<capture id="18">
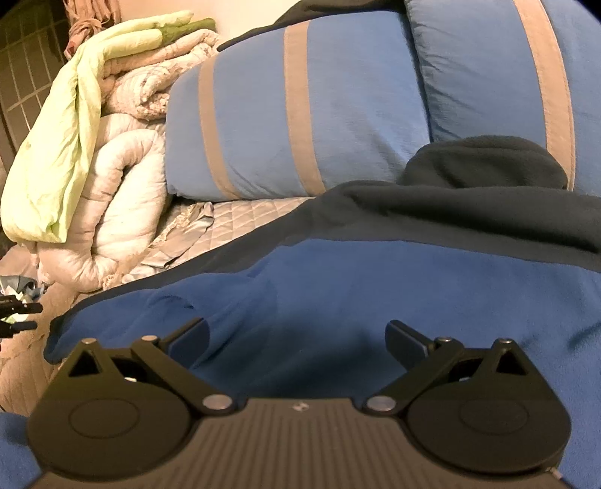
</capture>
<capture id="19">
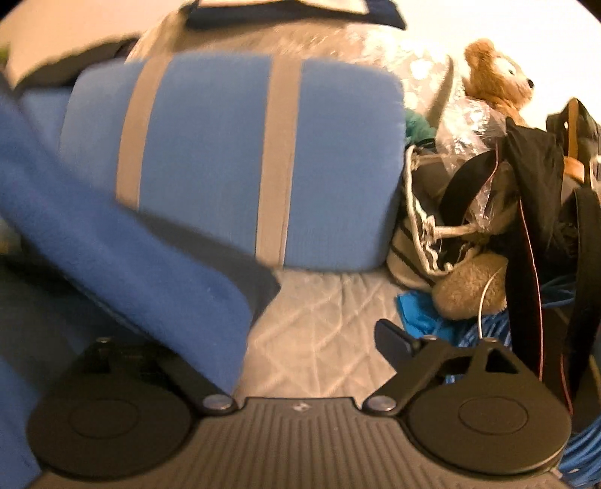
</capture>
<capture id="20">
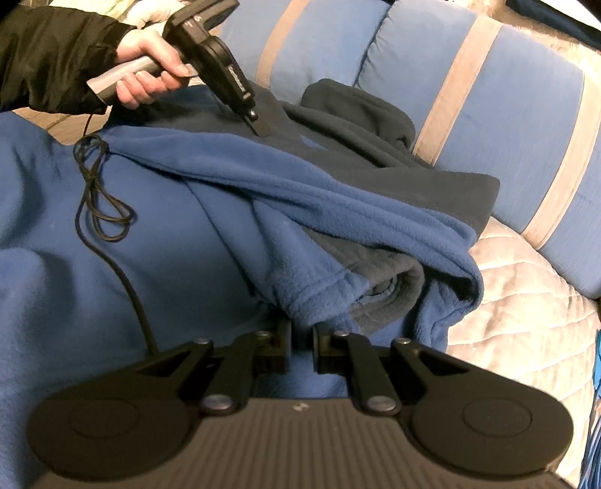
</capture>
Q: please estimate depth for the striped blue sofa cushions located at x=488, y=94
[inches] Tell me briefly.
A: 11.5 inches from the camera.
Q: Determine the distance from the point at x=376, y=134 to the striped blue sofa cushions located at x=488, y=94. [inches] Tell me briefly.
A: Somewhere around 7.6 inches.
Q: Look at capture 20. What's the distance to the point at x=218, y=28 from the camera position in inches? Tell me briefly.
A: The point at x=218, y=28 sits about 19.0 inches away.
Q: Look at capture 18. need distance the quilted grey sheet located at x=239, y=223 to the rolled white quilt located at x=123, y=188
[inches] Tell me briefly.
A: 11.8 inches or so.
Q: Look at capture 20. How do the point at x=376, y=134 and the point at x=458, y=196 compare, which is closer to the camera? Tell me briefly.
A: The point at x=458, y=196, it seems.
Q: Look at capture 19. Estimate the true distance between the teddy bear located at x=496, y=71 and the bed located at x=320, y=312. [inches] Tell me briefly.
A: Around 27.6 inches, point to point.
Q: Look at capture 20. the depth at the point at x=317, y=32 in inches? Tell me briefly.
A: Approximately 15.6 inches.
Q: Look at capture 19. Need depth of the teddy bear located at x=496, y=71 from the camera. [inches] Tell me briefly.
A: Estimated at 17.6 inches.
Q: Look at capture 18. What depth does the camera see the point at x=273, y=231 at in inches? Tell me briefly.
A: The point at x=273, y=231 sits about 14.1 inches away.
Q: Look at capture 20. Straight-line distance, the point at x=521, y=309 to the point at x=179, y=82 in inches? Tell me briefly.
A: My estimate is 17.2 inches.
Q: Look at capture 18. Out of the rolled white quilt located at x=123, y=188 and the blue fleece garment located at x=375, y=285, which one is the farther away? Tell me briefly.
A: The rolled white quilt is further.
